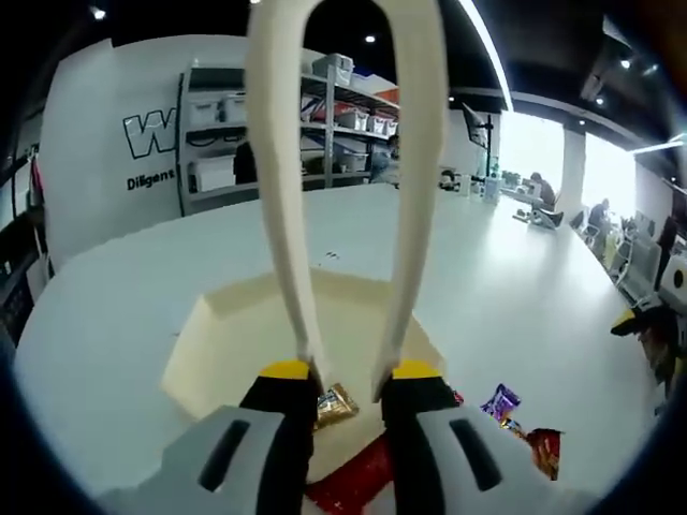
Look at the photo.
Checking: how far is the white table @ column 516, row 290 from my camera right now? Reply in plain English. 27.3 cm or so.
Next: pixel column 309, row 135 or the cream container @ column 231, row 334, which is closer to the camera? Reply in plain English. The cream container @ column 231, row 334, I think.
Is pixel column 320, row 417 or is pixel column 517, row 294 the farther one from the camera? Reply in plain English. Pixel column 517, row 294, I'd say.
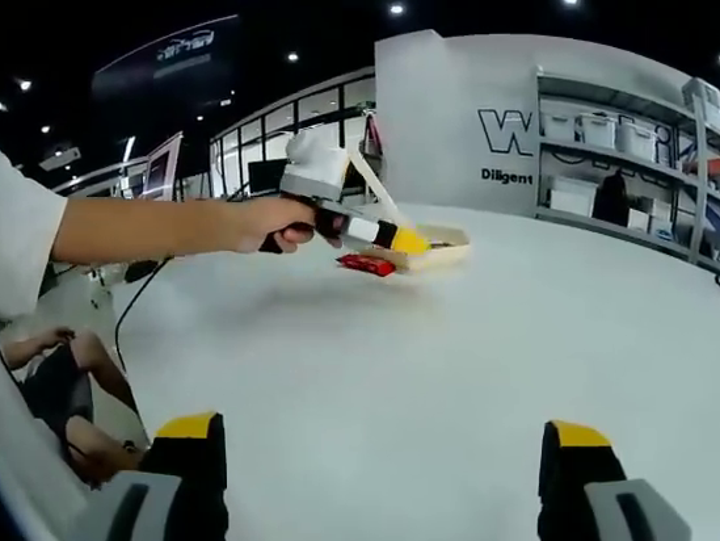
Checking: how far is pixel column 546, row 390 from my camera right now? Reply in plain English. 16.4 cm or so.
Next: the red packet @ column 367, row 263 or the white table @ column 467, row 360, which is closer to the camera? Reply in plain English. The white table, I think.
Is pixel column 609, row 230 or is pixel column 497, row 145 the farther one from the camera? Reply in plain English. Pixel column 497, row 145, I'd say.
